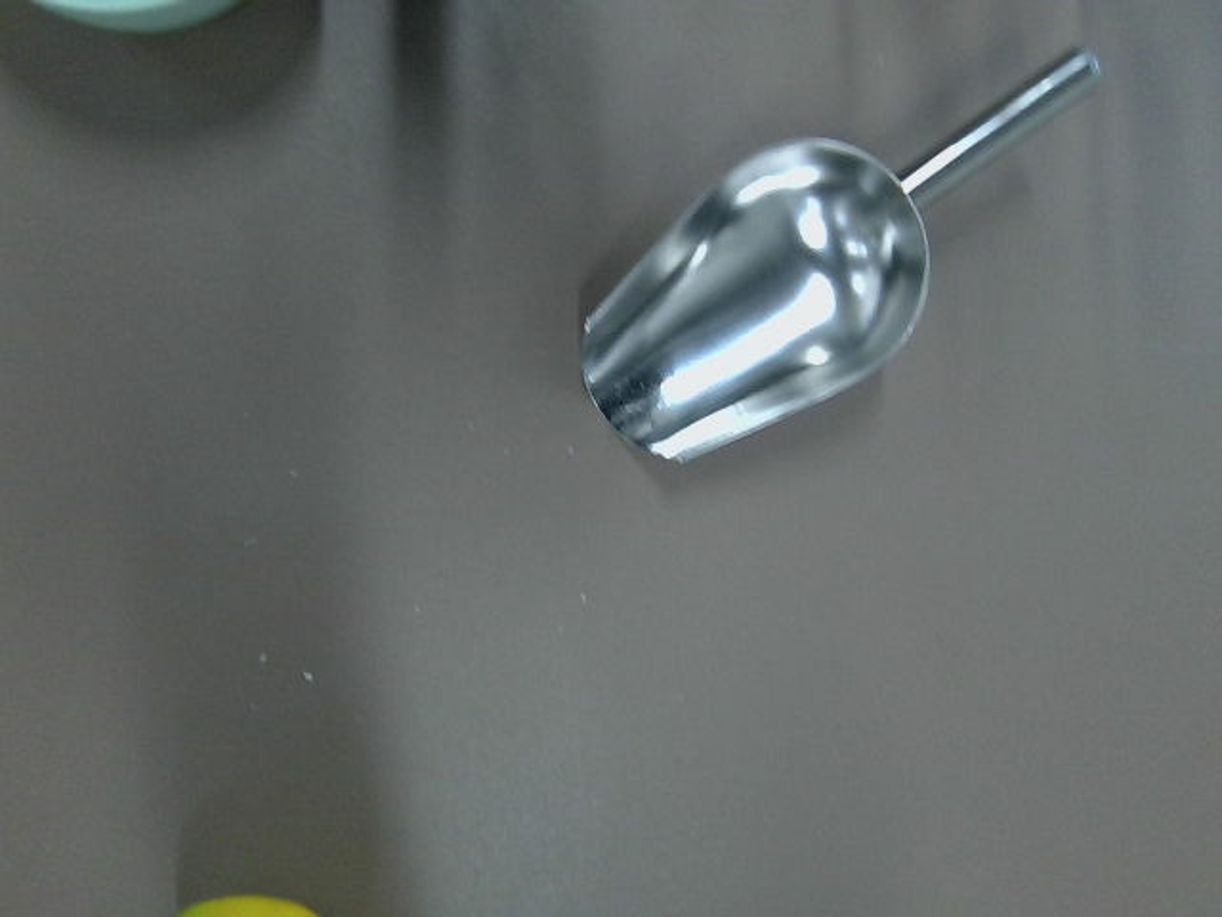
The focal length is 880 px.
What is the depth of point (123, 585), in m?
0.353
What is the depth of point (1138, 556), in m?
0.407
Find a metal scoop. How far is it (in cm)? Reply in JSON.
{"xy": [783, 291], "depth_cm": 36.4}
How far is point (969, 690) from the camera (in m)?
0.397
